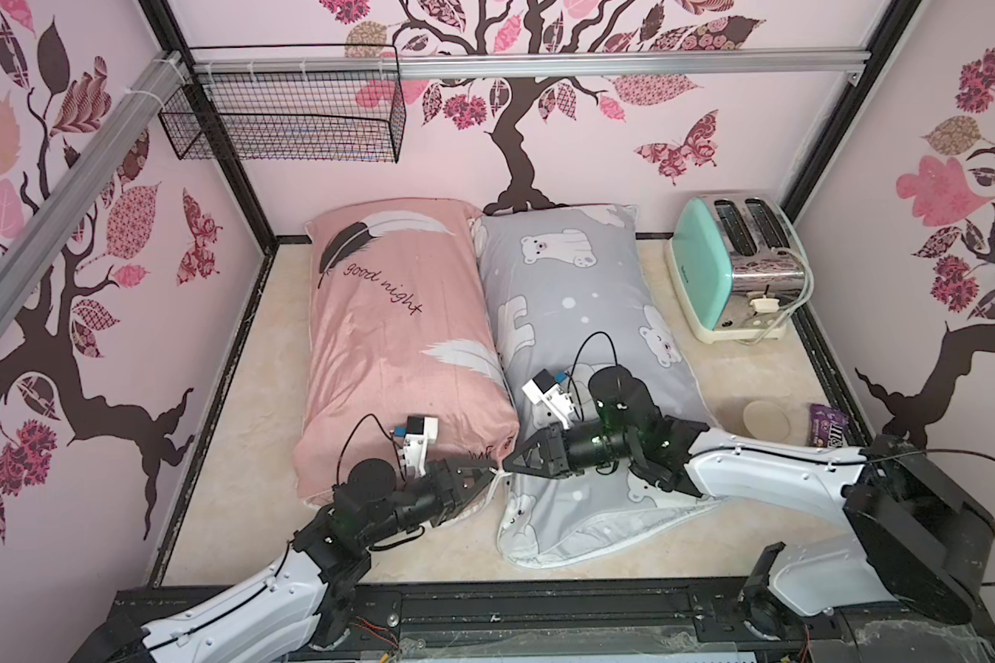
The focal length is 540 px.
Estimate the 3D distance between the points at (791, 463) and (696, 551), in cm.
37.7
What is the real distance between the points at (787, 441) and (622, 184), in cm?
61.7
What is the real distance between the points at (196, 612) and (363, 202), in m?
0.85
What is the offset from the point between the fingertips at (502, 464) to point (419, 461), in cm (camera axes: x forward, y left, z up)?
-1.8, 11.4, 0.9
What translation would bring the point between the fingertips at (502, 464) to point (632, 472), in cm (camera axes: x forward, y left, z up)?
-10.3, -15.8, 2.3
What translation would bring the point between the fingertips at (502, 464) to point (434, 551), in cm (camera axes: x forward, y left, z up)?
6.0, 10.3, -15.3
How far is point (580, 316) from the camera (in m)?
0.89
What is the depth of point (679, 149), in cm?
113.8
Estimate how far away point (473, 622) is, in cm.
76.4
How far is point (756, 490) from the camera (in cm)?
55.4
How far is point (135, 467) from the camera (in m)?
0.84
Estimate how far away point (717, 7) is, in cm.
89.9
